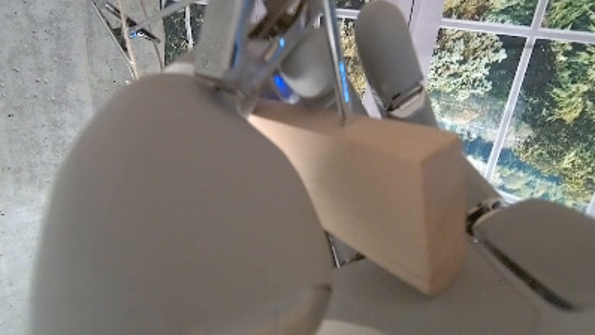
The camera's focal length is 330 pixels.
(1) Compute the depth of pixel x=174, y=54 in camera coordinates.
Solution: 913 mm
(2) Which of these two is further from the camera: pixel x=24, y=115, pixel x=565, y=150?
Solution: Pixel x=24, y=115
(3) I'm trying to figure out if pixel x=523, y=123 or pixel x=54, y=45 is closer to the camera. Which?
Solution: Pixel x=523, y=123
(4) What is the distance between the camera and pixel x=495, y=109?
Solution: 450 mm
